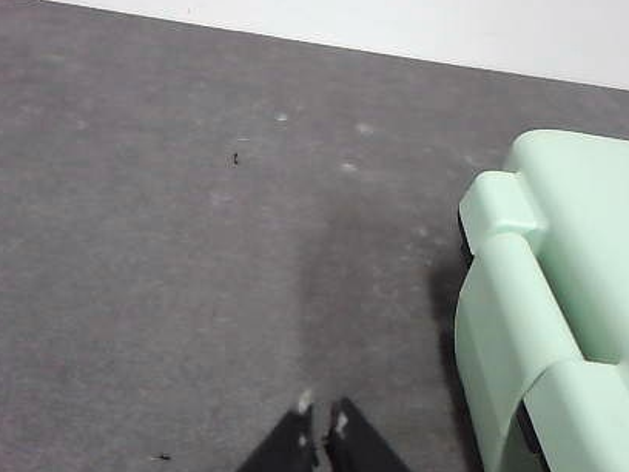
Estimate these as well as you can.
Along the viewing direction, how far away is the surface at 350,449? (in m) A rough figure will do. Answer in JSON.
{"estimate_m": 0.10}
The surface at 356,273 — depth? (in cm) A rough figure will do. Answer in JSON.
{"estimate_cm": 37}
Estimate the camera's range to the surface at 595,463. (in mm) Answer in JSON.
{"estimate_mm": 181}
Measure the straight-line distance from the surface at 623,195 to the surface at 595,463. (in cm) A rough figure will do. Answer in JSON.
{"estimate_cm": 15}
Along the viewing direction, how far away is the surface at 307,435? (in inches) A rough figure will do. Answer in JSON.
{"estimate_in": 4}
